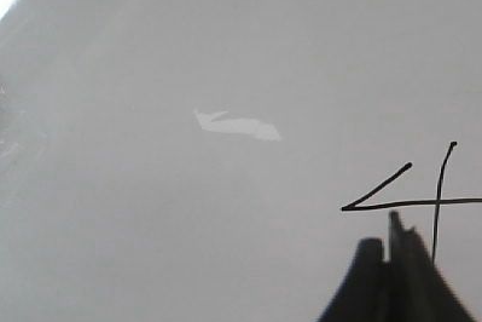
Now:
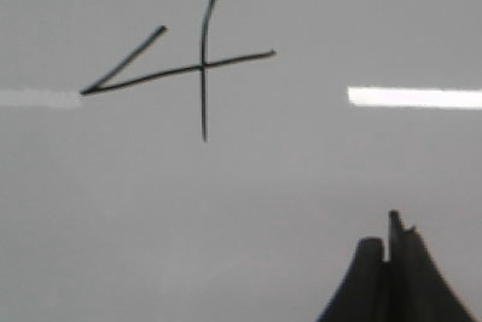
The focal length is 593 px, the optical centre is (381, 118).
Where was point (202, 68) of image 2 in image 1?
[437, 203]
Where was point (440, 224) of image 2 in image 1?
out of view
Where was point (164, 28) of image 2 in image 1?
[410, 164]
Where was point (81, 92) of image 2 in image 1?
[341, 208]
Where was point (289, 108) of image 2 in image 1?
out of view
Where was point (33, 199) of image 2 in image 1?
[296, 287]
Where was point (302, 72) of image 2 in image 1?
out of view
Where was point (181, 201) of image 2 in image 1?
hidden
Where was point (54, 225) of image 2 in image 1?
[309, 312]
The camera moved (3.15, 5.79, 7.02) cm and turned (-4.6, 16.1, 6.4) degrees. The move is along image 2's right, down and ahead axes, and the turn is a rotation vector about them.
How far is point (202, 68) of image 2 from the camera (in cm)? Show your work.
Same point in image 1: (437, 203)
Lens distortion: small
Corrected for the turn = (437, 203) rotated by (4.6, -16.1, -6.4) degrees = (276, 158)
Shift in y = 158 - 68 = 90 px
Pixels from centre = 158 - 118 = 40 px
Depth = (focal length · move down - pixels from centre · move ahead) / shift = (593 · 5.79 - 40 · 7.02) / 90 = (3433.47 - 280.8) / 90 = 3152.67 / 90 = 35.0 cm
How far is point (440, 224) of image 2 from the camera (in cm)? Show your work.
Same point in image 1: out of view, so can't triangulate
Estimated depth ≈ 33.9 cm
